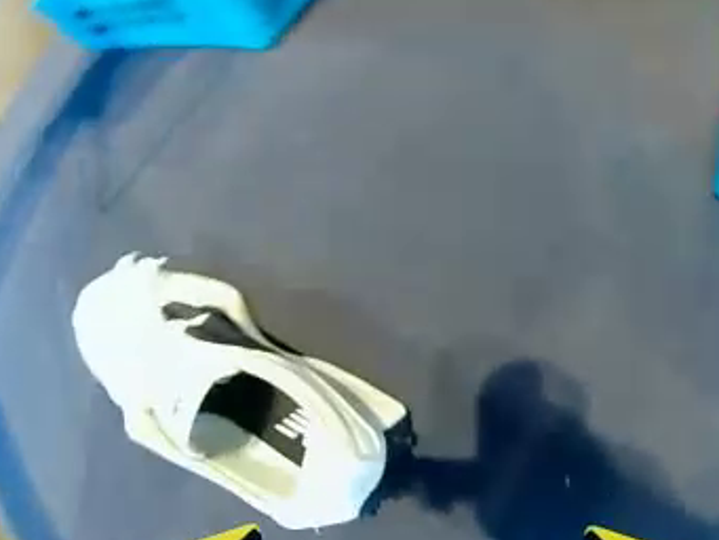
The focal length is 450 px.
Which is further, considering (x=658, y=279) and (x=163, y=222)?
(x=163, y=222)

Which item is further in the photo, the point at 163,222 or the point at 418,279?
the point at 163,222

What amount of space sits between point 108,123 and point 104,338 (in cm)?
30.0

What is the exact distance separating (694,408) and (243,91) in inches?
17.97

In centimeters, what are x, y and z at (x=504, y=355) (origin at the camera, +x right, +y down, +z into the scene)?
(9.5, 5.4, 27.5)

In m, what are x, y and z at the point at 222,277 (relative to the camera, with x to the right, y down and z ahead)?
(-0.110, 0.002, 0.346)

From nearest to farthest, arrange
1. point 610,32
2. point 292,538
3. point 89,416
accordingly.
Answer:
point 292,538
point 610,32
point 89,416

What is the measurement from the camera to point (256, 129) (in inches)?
14.73

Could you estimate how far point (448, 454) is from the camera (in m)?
0.27

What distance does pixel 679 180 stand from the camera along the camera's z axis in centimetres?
27.1

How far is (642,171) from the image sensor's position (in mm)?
280

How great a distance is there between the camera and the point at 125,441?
0.34 m

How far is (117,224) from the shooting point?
399 mm

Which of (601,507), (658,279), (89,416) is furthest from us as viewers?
(89,416)

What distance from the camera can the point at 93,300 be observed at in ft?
0.99

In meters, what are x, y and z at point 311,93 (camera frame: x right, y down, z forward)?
(-0.046, -0.156, 0.369)

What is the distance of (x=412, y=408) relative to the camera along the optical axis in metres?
0.28

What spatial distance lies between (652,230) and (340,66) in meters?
0.29

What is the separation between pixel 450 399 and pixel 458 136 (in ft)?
0.64

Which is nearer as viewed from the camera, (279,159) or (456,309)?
(456,309)

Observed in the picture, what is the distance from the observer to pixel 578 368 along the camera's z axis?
26.0cm

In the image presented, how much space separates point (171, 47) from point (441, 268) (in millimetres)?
419

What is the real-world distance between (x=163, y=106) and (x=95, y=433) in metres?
0.33
